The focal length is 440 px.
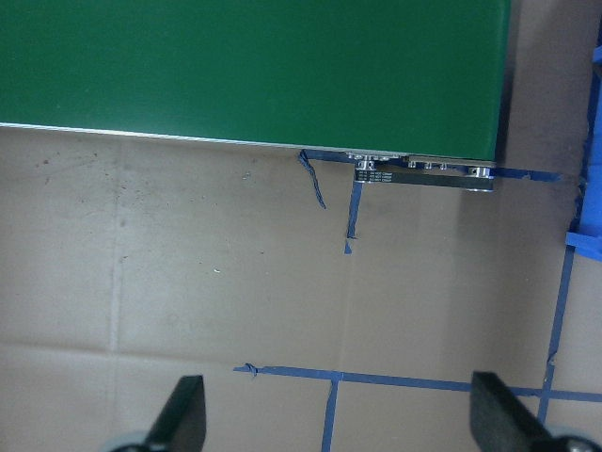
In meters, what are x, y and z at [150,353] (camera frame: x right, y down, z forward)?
(-0.169, 0.141, 0.482)

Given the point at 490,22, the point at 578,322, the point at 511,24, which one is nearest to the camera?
the point at 490,22

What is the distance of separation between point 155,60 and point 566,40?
1.349ft

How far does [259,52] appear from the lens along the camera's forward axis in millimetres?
385

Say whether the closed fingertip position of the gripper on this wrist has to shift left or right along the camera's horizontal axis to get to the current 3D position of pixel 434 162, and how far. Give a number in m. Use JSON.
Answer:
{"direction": "right", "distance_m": 0.105}

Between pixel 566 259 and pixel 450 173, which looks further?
pixel 566 259

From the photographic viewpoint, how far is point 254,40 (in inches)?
15.12

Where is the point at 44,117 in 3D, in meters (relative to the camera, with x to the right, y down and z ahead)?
(-0.229, -0.097, 0.387)

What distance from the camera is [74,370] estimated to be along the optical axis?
1.588 feet

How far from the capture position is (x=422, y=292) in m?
0.477

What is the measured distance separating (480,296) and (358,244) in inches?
5.71

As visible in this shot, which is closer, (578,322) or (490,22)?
(490,22)

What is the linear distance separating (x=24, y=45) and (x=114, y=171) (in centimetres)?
13.7

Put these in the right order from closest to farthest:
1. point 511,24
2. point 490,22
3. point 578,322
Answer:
point 490,22 < point 511,24 < point 578,322

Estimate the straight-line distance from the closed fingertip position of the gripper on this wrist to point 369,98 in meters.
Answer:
0.289

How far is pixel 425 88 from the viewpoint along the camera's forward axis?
38.8 centimetres

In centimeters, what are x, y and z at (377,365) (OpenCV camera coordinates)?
(8.3, 15.5, 48.5)

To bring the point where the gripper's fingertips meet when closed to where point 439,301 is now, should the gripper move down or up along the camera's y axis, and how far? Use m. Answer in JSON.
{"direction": "down", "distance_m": 0.025}

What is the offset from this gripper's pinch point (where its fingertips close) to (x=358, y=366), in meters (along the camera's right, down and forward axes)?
(0.050, 0.098, 0.325)

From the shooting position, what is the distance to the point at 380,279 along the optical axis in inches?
18.71

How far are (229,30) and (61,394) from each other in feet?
1.399

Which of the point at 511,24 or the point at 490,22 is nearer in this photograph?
the point at 490,22

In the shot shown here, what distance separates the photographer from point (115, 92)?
15.22 inches

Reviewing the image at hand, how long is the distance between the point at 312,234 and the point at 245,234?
7.3 cm

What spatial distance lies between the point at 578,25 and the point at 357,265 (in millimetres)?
337

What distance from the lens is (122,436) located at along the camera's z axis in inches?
19.37

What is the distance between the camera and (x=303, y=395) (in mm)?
488
